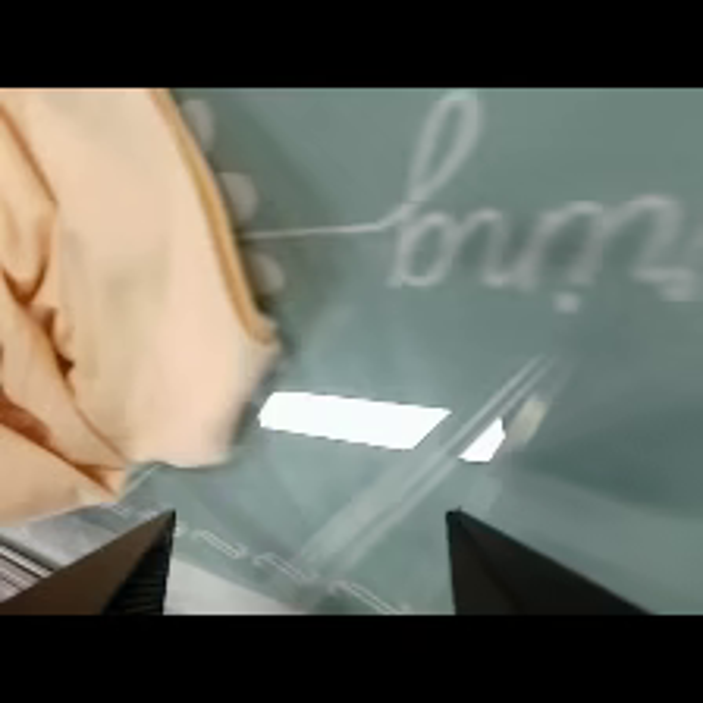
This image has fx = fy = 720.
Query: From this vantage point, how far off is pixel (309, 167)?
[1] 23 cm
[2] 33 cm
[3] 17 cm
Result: 3
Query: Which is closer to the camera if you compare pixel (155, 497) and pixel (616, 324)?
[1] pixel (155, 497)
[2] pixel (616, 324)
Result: 2
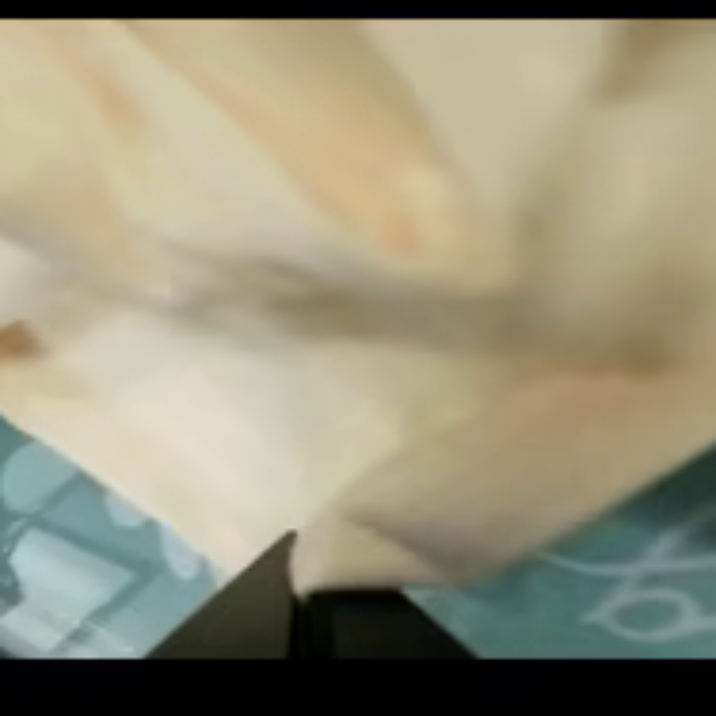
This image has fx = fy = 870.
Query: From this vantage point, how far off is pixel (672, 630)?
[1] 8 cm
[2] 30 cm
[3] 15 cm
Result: 3
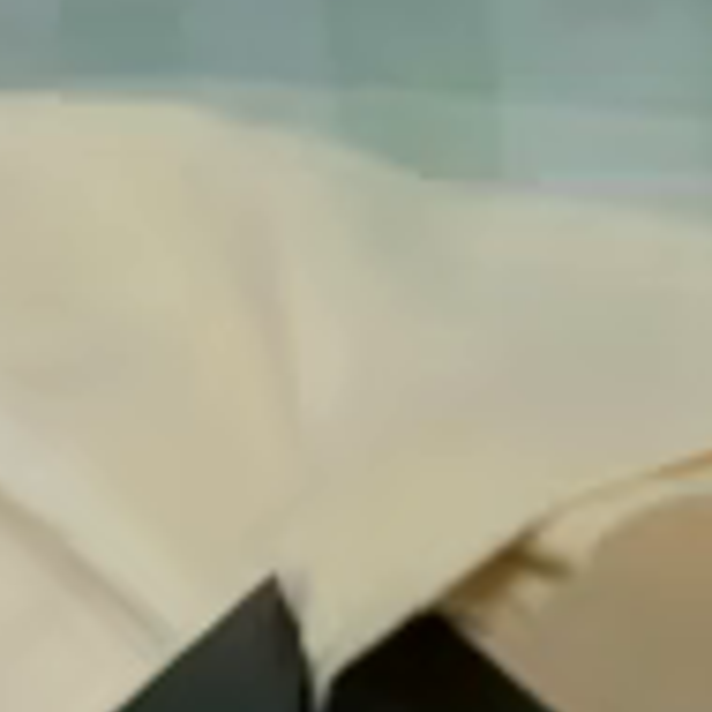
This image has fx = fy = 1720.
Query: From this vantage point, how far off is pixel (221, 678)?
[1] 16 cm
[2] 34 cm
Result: 1
